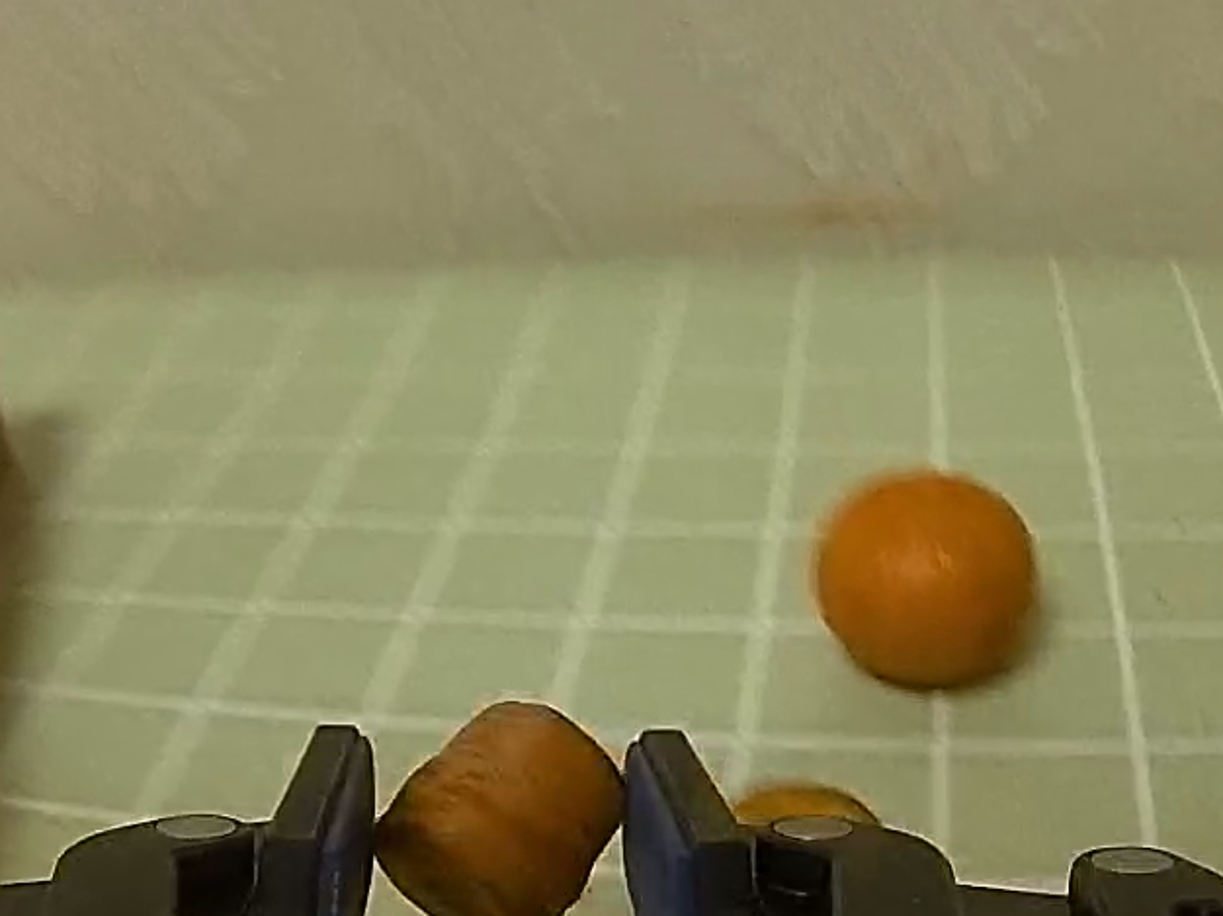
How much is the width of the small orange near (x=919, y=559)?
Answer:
about 4.2 cm
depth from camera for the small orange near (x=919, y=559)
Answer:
about 26.2 cm
